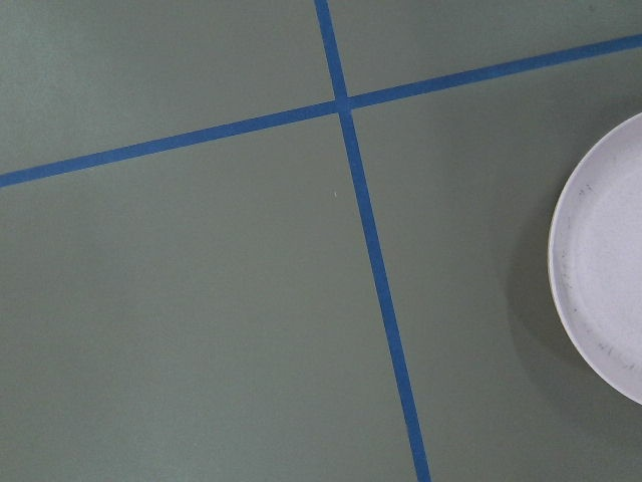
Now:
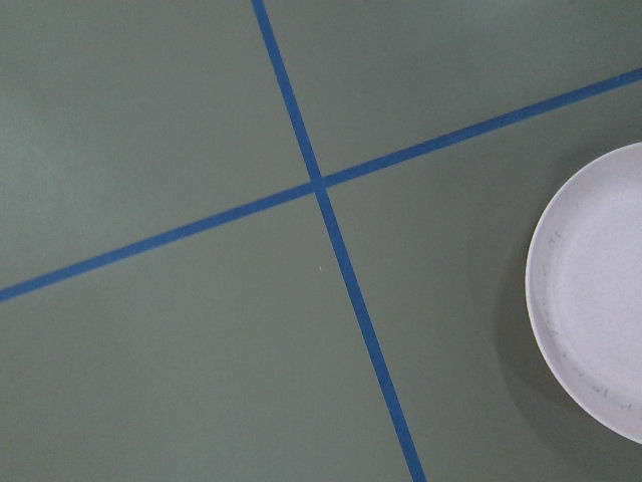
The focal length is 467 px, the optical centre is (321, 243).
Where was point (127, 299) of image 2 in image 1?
[128, 204]
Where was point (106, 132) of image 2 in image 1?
[117, 18]
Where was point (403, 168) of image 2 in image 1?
[437, 96]
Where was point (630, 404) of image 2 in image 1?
[633, 365]
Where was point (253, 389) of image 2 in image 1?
[252, 310]
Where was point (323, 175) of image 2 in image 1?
[349, 95]
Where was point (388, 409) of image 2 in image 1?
[389, 344]
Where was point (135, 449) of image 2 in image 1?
[126, 357]
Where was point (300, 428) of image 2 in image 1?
[297, 354]
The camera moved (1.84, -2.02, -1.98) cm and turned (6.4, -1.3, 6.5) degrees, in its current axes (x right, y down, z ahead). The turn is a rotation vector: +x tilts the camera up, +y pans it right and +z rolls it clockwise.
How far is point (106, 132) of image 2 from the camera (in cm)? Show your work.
Match in image 1: (117, 18)
Lens distortion: small
Corrected for the turn = (117, 18) rotated by (-6.4, 1.3, -6.5) degrees = (118, 103)
Shift in y = 103 - 132 = -29 px
Pixels from centre = 103 - 243 = -140 px
Depth = (focal length × move down - pixels from centre × move ahead) / shift = (467 × (-2.02) - (-140) × (-1.98)) / (-29) = (-943.34 - 277.2) / (-29) = -1220.54 / (-29) = 42.1 cm
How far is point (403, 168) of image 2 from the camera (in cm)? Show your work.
Match in image 1: (437, 96)
Lens distortion: small
Corrected for the turn = (437, 96) rotated by (-6.4, 1.3, -6.5) degrees = (431, 139)
Shift in y = 139 - 168 = -29 px
Pixels from centre = 139 - 243 = -104 px
Depth = (focal length × move down - pixels from centre × move ahead) / shift = (467 × (-2.02) - (-104) × (-1.98)) / (-29) = (-943.34 - 205.92) / (-29) = -1149.26 / (-29) = 39.6 cm
